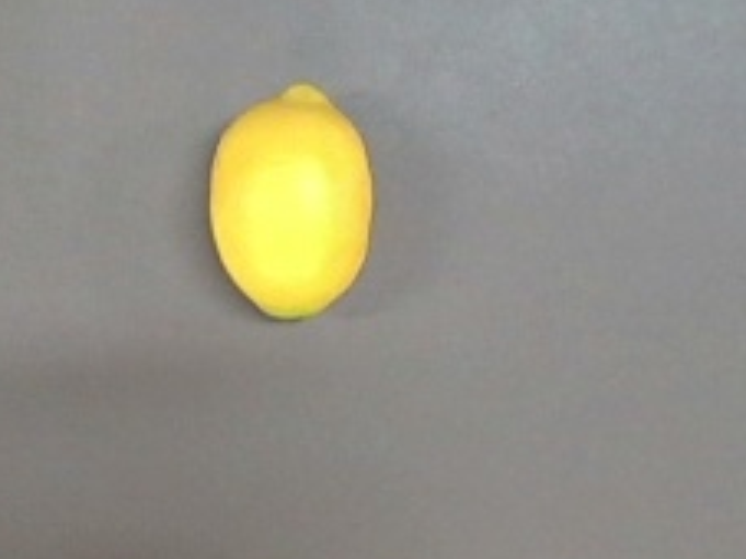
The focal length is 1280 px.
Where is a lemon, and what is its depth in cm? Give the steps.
Pixel: (297, 205)
Edges: (292, 87), (292, 320)
Apparent size = 320 − 87 = 233 px
Actual size ≈ 9.1 cm
Distance from the camera = focal length × actual size / apparent size = 1280 × 9.1 / 233 = 50.0 cm
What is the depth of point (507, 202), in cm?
53.5
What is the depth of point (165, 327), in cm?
55.1
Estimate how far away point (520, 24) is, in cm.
52.0
